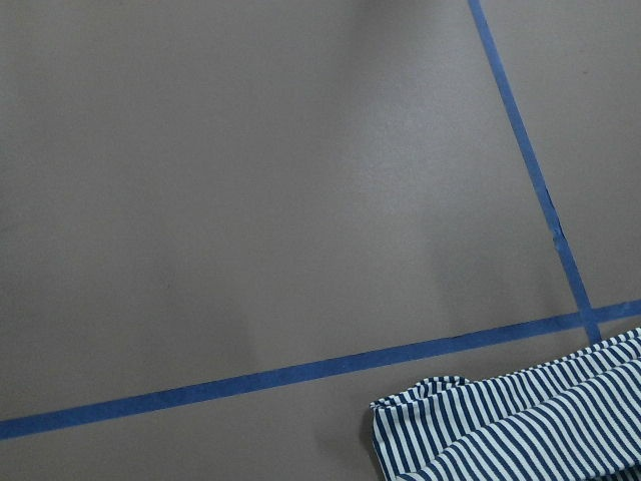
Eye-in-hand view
The estimated depth of the surface at column 188, row 464 from the camera is 26.0cm.
Measured from the camera, the surface at column 163, row 158 is 31.3cm away.
From the lens, the surface at column 156, row 63 is about 33.4cm away.
In camera coordinates, the surface at column 280, row 69 has a depth of 34.1cm.
The distance from the surface at column 156, row 63 to the surface at column 280, row 69 is 8.9cm.
The surface at column 546, row 340 sits 30.1cm from the camera.
The distance between the lens and the surface at column 350, row 333 is 28.9cm.
The surface at column 199, row 178 appears at a camera distance of 31.0cm.
